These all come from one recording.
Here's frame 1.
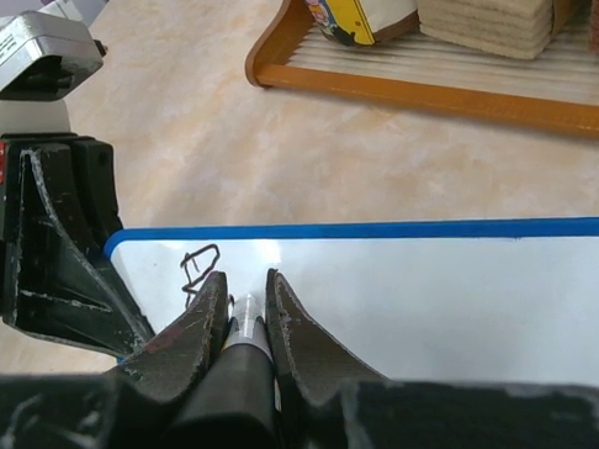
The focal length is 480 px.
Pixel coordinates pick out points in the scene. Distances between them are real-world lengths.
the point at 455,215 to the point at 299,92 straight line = 206 millimeters.
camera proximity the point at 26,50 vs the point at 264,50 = The point at 26,50.
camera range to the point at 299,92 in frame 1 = 470 millimeters.
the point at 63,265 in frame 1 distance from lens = 240 millimeters.
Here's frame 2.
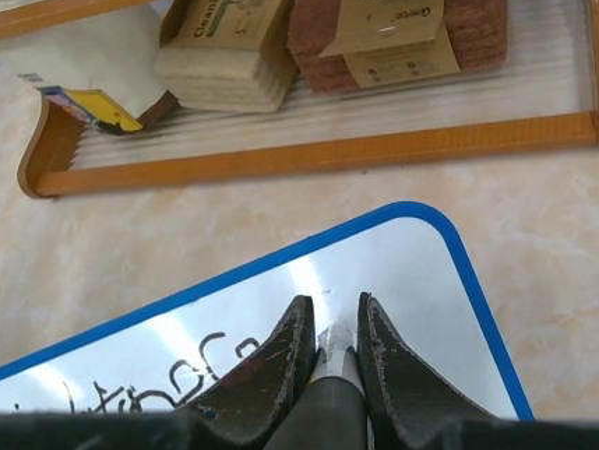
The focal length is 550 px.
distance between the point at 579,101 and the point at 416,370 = 326 millimeters.
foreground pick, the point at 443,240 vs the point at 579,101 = The point at 443,240.
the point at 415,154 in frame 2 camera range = 367 millimeters.
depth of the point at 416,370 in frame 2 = 94 millimeters.
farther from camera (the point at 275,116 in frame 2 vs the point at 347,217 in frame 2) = The point at 275,116 in frame 2.
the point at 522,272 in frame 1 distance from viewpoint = 164 millimeters.
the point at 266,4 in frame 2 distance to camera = 422 millimeters.
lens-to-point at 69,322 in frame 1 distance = 246 millimeters.
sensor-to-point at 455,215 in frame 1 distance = 344 millimeters.
